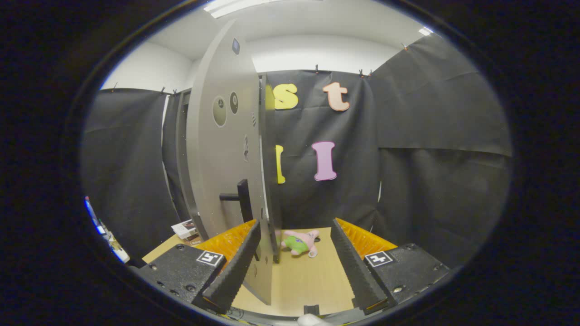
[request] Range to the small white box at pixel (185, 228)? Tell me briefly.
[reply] Depth: 65.4 centimetres.
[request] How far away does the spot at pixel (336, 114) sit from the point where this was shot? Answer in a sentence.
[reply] It's roughly 100.3 centimetres from the lens.
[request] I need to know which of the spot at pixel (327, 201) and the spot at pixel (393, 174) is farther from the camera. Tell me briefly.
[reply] The spot at pixel (327, 201), by depth.
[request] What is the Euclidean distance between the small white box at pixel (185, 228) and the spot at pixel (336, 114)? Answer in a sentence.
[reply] It comes to 142.8 centimetres.
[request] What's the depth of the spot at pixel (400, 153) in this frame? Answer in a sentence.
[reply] Its depth is about 78.2 centimetres.
